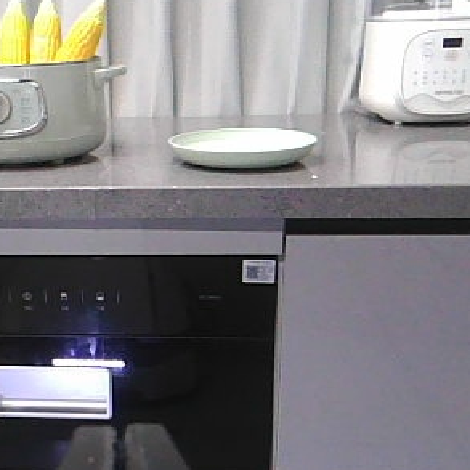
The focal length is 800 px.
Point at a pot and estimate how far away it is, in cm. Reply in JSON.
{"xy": [2, 114], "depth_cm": 101.6}
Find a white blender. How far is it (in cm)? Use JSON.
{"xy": [430, 61], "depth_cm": 126.0}
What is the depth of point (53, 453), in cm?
109.9
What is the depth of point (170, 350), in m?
1.027
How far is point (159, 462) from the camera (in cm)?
10.4
